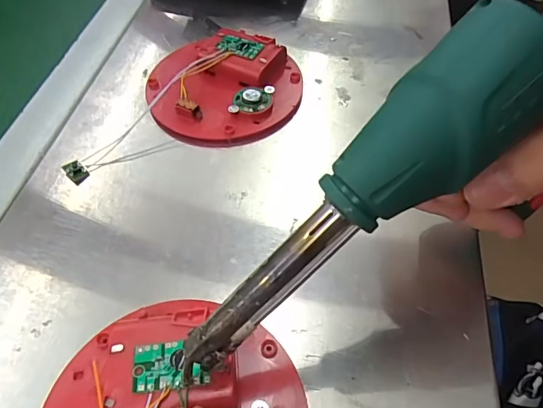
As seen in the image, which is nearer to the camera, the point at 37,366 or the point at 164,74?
the point at 37,366

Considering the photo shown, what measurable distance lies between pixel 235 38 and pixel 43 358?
0.264 m

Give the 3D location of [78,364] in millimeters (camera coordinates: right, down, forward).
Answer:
(-96, 80, 225)

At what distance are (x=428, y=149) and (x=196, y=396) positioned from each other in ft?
0.476

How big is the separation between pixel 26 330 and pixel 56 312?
0.055 ft

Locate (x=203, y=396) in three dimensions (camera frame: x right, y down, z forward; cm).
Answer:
(-3.0, 8.5, 20.2)

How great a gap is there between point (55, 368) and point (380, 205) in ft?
0.603

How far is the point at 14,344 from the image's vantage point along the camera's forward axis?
237 mm

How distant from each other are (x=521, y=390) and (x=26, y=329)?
31.6 cm

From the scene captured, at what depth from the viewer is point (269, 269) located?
0.167m

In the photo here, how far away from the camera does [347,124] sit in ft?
1.088

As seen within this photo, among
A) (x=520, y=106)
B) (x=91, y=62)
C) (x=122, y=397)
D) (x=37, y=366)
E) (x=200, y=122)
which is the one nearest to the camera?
(x=520, y=106)

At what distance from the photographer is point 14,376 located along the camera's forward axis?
22.7 cm

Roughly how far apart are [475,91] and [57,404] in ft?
0.728

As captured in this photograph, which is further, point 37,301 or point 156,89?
point 156,89

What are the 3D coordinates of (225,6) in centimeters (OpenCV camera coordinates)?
(-4.8, -20.6, 46.2)

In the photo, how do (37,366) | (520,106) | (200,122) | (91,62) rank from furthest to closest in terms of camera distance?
(91,62) → (200,122) → (37,366) → (520,106)

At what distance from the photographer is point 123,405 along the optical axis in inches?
7.78

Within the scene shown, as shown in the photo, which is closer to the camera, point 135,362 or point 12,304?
point 135,362

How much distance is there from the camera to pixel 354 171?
0.151 m

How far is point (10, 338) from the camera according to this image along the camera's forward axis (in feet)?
0.786

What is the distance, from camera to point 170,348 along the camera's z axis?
8.29 inches

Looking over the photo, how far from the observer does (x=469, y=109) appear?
0.138 meters
